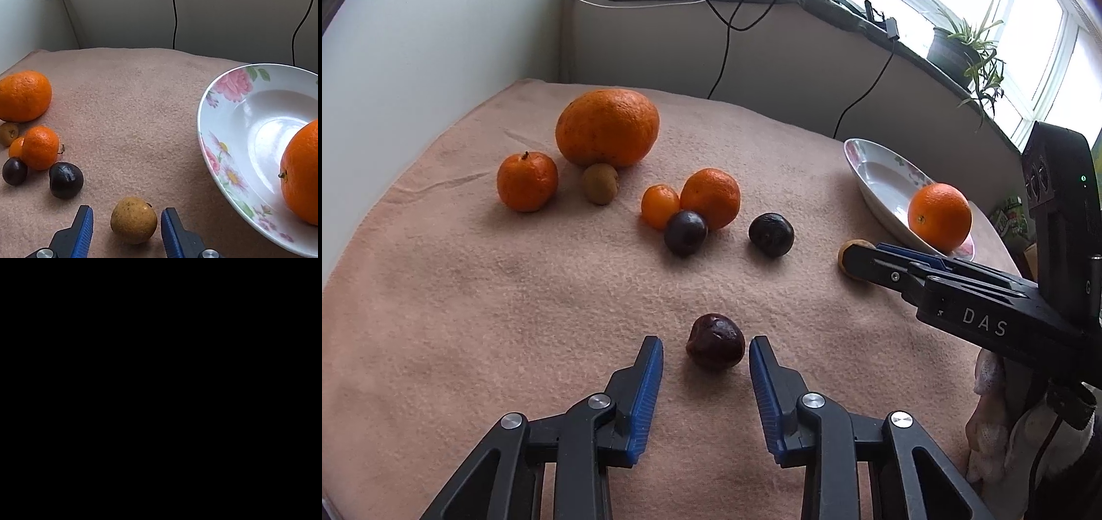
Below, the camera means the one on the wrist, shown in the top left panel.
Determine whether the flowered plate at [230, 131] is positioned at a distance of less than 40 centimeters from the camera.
Yes
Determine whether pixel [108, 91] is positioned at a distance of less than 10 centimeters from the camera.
No
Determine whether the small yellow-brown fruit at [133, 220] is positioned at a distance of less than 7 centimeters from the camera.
No
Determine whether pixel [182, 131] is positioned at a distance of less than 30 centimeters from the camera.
Yes
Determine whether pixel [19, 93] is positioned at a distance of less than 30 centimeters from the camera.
Yes
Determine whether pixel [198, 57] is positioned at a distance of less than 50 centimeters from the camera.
Yes
